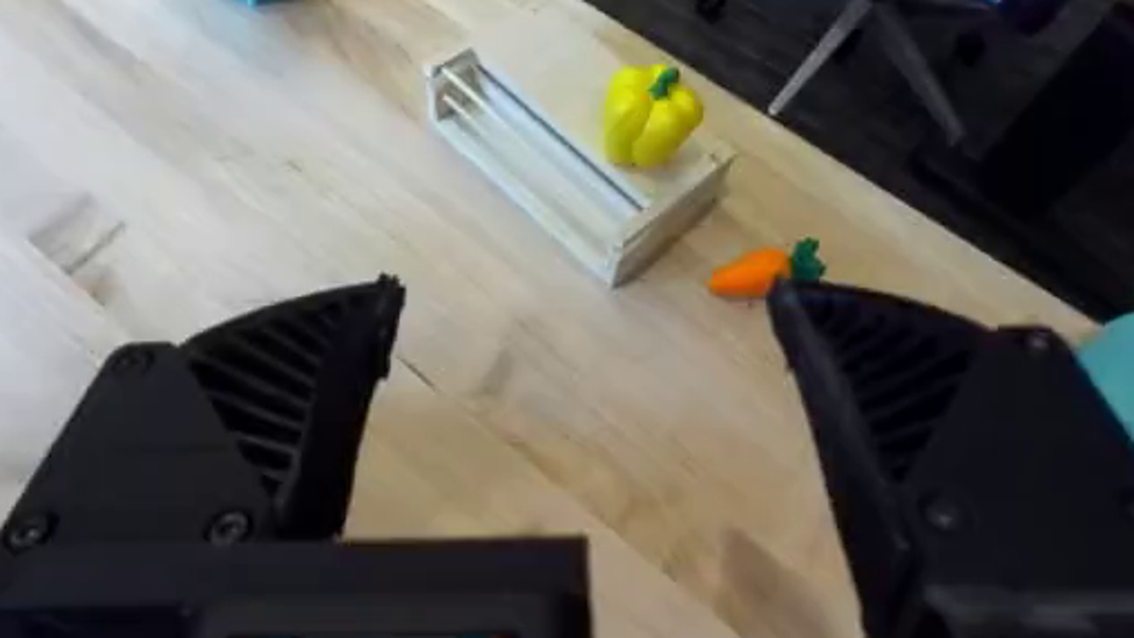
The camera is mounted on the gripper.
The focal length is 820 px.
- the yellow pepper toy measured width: 6 cm
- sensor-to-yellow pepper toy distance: 48 cm
